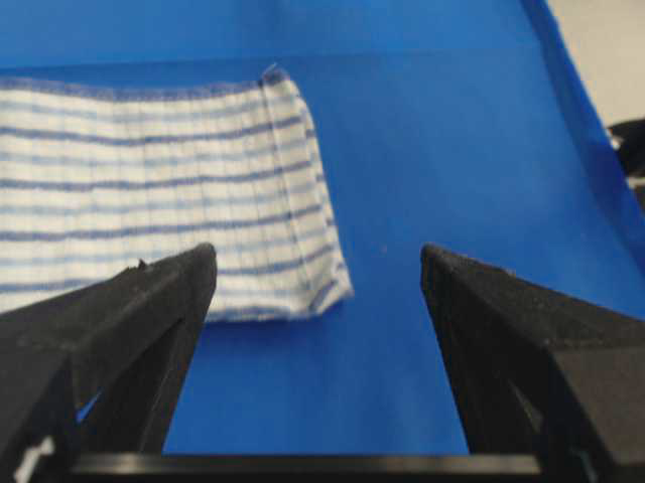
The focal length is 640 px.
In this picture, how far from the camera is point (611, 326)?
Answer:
About 101 millimeters
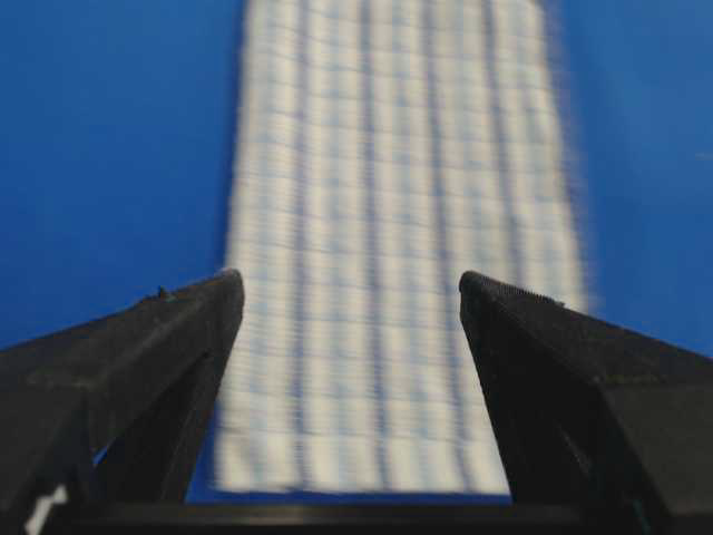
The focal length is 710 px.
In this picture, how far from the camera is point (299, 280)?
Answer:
About 261 millimeters
